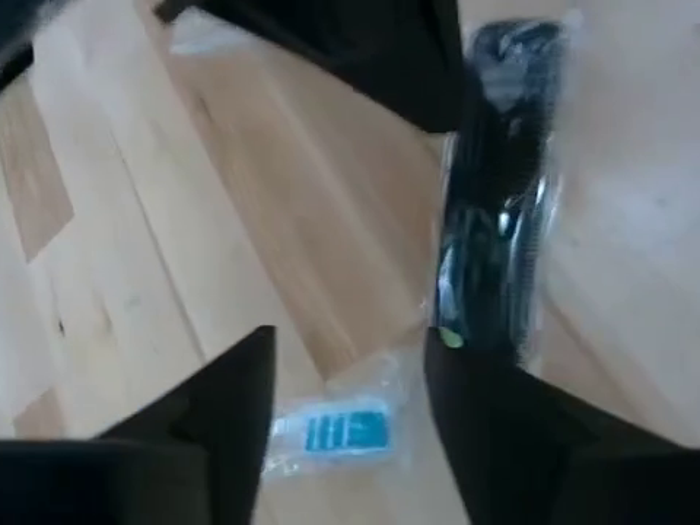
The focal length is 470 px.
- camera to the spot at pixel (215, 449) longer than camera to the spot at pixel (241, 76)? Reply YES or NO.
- NO
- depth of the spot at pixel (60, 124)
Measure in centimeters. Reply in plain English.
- Roughly 25.9 cm from the viewpoint.
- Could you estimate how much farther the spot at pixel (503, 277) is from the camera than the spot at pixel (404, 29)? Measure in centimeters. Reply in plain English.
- Estimated 3.9 cm.
